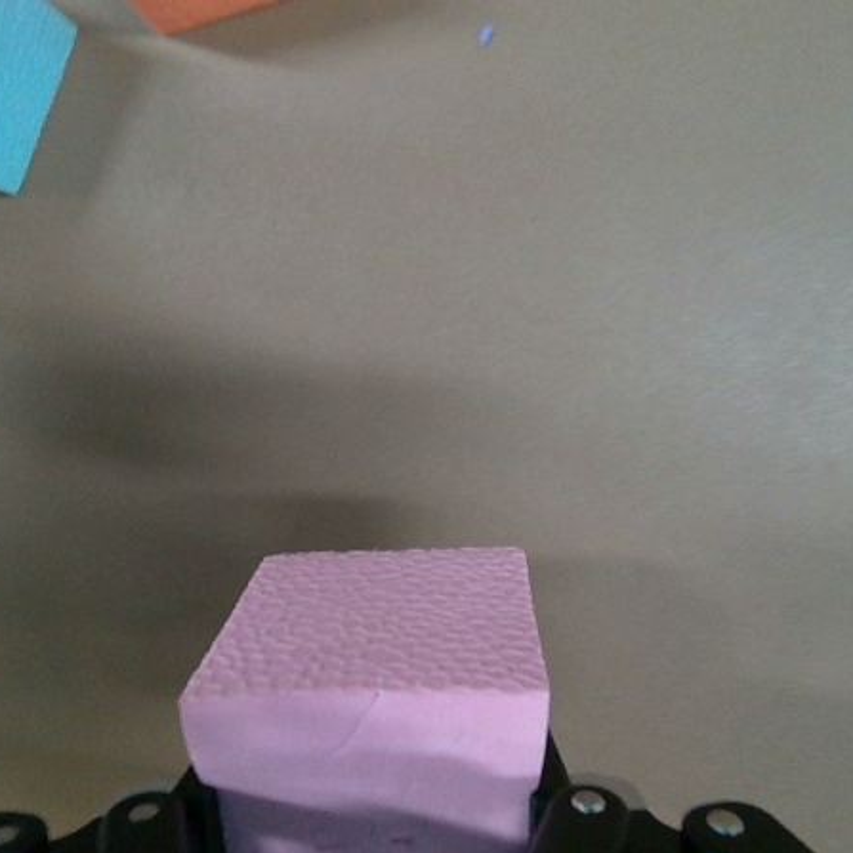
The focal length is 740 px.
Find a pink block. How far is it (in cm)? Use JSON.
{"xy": [365, 707], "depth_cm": 11.4}
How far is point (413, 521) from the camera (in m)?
0.250
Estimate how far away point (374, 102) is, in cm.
23.7
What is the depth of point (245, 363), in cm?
25.1
